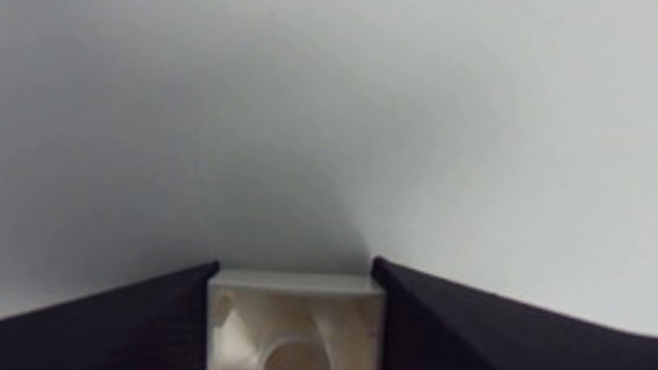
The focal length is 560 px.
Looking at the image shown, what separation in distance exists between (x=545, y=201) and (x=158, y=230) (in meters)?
0.087

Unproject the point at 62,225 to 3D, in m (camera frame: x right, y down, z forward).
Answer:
(-0.058, 0.010, 0.114)

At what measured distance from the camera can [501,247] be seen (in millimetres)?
123

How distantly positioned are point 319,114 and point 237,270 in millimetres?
37

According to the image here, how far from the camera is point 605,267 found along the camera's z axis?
0.414 feet

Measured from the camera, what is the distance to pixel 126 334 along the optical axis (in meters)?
0.062

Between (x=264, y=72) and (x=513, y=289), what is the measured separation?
75mm

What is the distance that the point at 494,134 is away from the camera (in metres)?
0.124

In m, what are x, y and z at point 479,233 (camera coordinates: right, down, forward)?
(0.034, 0.011, 0.123)

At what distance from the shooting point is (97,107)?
0.377ft

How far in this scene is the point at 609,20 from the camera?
12.8 cm

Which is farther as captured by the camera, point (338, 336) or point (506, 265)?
point (506, 265)

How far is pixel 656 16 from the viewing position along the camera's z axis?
0.130m

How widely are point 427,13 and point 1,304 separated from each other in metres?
0.120

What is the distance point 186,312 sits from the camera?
85 mm

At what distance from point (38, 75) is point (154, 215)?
0.042m

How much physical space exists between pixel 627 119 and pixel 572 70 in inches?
0.78

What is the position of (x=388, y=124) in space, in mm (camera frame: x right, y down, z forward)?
(13, -13, 121)

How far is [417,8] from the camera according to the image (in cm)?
12.3

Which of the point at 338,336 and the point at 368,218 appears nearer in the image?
the point at 338,336
